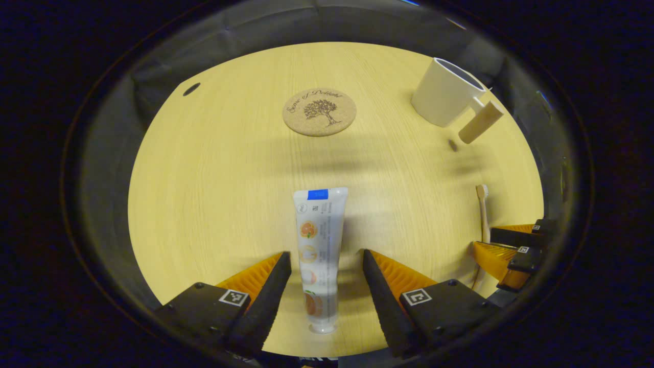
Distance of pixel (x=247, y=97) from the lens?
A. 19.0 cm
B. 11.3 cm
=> A
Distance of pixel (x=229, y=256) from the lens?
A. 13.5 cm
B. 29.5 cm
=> A
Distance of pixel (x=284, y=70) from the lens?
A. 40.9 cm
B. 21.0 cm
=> B
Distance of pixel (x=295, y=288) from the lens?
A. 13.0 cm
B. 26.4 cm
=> A
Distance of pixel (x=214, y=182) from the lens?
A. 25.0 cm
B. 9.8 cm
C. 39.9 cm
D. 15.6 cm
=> D
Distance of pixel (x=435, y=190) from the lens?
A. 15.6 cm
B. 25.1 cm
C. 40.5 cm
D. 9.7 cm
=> A
